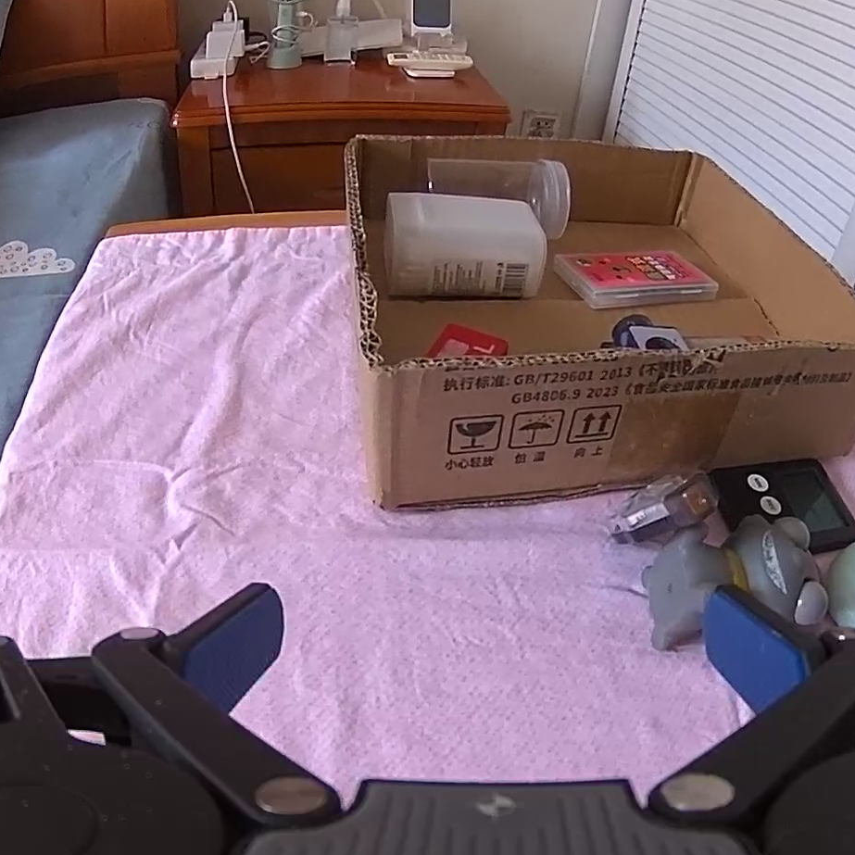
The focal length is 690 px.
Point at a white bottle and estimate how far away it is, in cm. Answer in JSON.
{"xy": [468, 247], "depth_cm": 35.3}
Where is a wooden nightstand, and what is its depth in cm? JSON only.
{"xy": [294, 118], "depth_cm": 83.7}
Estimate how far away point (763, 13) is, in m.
0.81
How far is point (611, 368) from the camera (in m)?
0.25
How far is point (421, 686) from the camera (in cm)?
22.8
